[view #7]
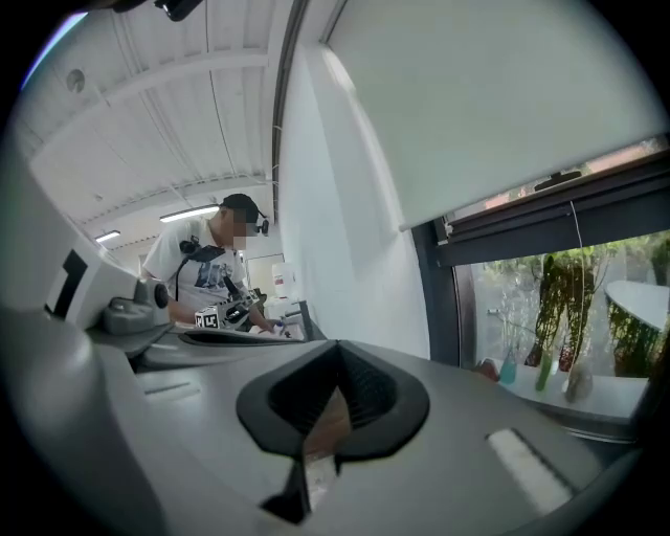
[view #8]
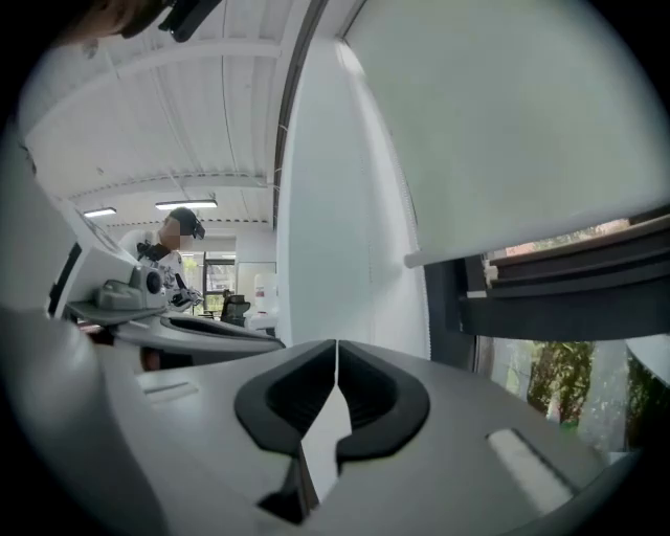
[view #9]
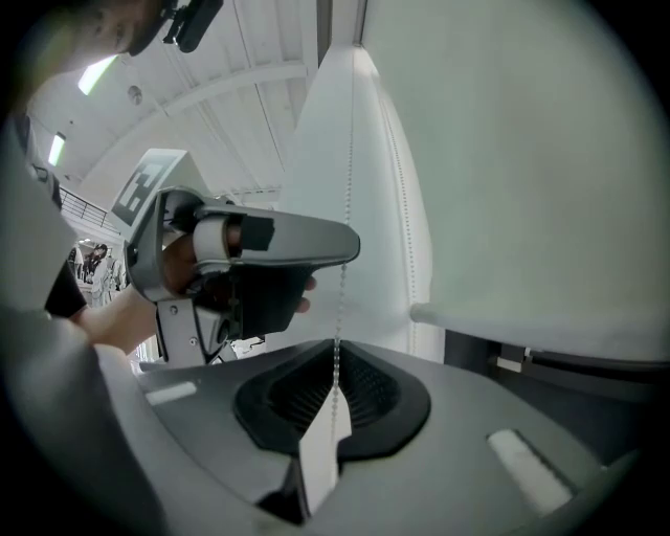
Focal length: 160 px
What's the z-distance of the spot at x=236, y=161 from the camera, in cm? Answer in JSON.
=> {"estimate_cm": 182.4}
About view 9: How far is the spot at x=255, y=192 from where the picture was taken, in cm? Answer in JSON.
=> {"estimate_cm": 262.1}
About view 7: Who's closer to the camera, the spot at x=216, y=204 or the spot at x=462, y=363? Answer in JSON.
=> {"estimate": "spot at x=462, y=363"}
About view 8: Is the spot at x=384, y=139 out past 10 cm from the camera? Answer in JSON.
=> {"estimate": true}
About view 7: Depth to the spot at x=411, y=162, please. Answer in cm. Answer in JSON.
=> {"estimate_cm": 34.4}
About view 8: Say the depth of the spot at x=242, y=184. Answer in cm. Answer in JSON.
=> {"estimate_cm": 220.0}
